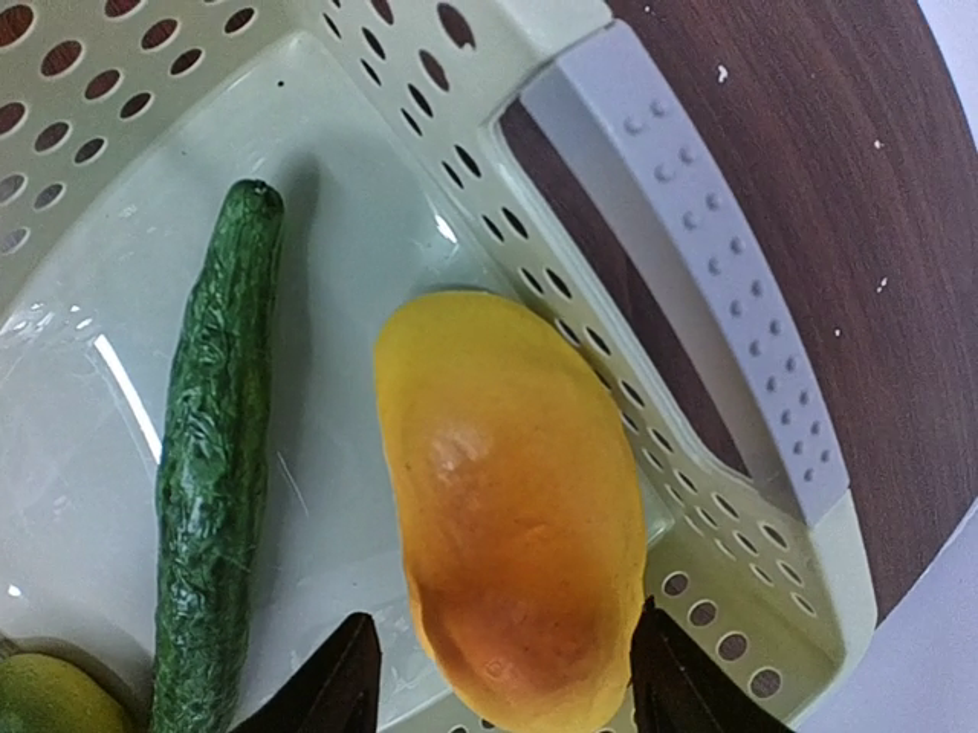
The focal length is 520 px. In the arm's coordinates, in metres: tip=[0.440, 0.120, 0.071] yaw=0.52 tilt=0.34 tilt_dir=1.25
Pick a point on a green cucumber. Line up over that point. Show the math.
Green cucumber: at (214, 474)
Spot straight below the gripper: (499, 628)
Error right in the image: about -0.058 m
Error up in the image: about 0.030 m
Image right, in the arm's axes = (cos(yaw), sin(yaw)) = (cos(0.52), sin(0.52)) = (0.868, 0.497)
Image up, in the arm's axes = (-sin(yaw), cos(yaw)) = (-0.497, 0.868)
Move = error right * image right + error up * image up = -0.058 * (0.868, 0.497) + 0.030 * (-0.497, 0.868) = (-0.065, -0.003) m
Goal = tip + move = (0.440, 0.120) + (-0.065, -0.003) = (0.375, 0.117) m
Distance to move = sqrt((-0.065)^2 + (-0.003)^2) = 0.065 m
Already lined up (within 0.02 m)? 0.065 >= 0.02, so no
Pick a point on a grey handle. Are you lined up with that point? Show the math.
Grey handle: at (688, 260)
Spot straight below the gripper: (499, 628)
Error right in the image: about 0.017 m
Error up in the image: about 0.071 m
Image right, in the arm's axes = (cos(yaw), sin(yaw)) = (cos(0.52), sin(0.52)) = (0.868, 0.497)
Image up, in the arm's axes = (-sin(yaw), cos(yaw)) = (-0.497, 0.868)
Move = error right * image right + error up * image up = 0.017 * (0.868, 0.497) + 0.071 * (-0.497, 0.868) = (-0.021, 0.070) m
Goal = tip + move = (0.440, 0.120) + (-0.021, 0.070) = (0.419, 0.190) m
Distance to move = sqrt((-0.021)^2 + 0.070^2) = 0.073 m
Lined up (within 0.02 m)? 0.073 >= 0.02, so no
